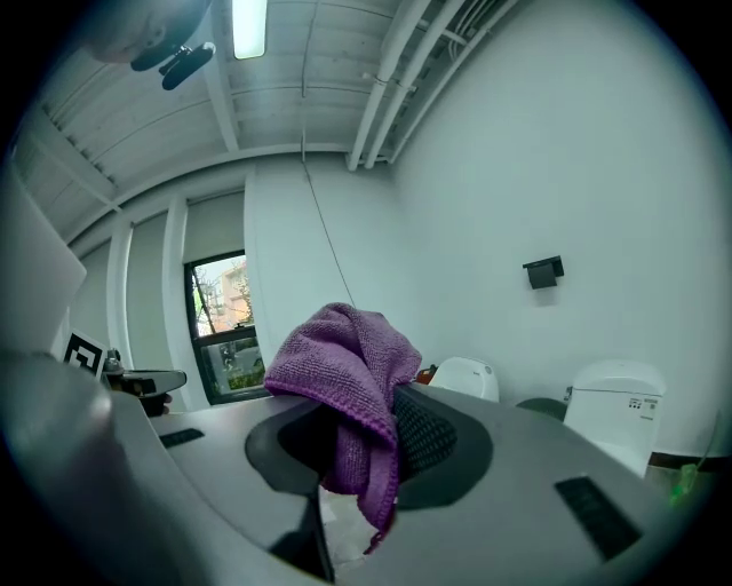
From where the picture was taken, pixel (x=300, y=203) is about 1.47 m away.
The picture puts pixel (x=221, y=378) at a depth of 1.38 m.
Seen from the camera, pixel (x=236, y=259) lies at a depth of 1.51 m.
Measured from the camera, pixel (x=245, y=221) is 1.28 m away.
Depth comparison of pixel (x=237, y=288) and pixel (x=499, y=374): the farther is pixel (x=237, y=288).
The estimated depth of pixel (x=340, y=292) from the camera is 1.47 m.
